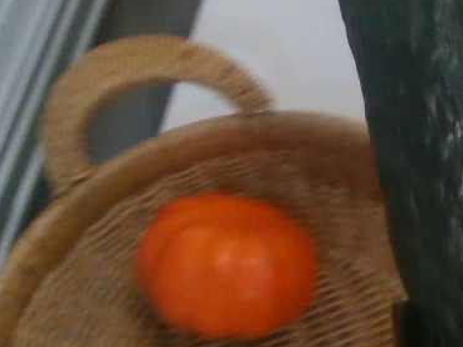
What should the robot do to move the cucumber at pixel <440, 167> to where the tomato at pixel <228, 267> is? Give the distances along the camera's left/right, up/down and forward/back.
left by 6.8 cm, down by 3.2 cm and forward by 15.7 cm
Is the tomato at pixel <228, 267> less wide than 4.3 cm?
no
